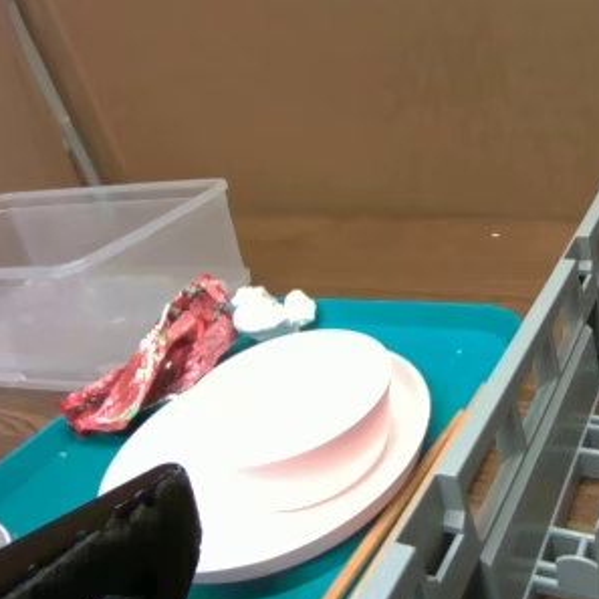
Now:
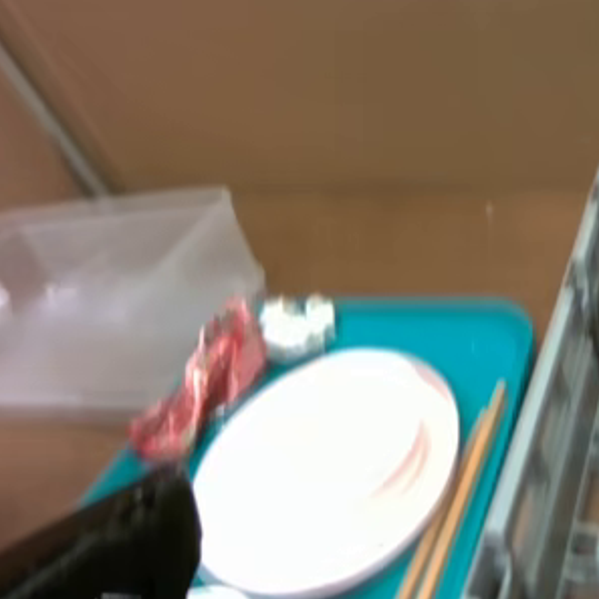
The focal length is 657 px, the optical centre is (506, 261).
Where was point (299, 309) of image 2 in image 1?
[277, 298]
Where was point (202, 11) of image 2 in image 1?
[232, 18]
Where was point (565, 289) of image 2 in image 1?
[564, 261]
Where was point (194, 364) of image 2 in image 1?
[151, 340]
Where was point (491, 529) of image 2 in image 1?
[441, 473]
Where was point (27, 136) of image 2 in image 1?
[44, 142]
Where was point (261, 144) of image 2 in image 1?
[271, 159]
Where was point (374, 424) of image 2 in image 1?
[332, 403]
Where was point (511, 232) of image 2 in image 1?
[515, 254]
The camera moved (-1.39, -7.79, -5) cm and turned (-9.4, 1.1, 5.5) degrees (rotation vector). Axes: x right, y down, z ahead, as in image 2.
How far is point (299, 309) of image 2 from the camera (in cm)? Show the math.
Same point in image 1: (277, 298)
Lens distortion: small
Without the rotation = (277, 298) rotated by (9.4, -1.1, -5.5) degrees = (262, 213)
Disparity in y = 213 - 309 = -96 px
Pixels from centre = 213 - 261 = -48 px
Depth = (focal length × move down - pixels from centre × move ahead) / disparity = (657 × (-7.79) - (-48) × (-5)) / (-96) = (-5118.03 - 240) / (-96) = -5358.03 / (-96) = 55.8 cm
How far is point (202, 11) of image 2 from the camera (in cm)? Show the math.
Same point in image 1: (232, 18)
Lens distortion: small
Without the rotation = (232, 18) rotated by (9.4, -1.1, -5.5) degrees = (166, -85)
Disparity in y = -85 - 11 = -96 px
Pixels from centre = -85 - 261 = -346 px
Depth = (focal length × move down - pixels from centre × move ahead) / disparity = (657 × (-7.79) - (-346) × (-5)) / (-96) = (-5118.03 - 1730) / (-96) = -6848.03 / (-96) = 71.3 cm
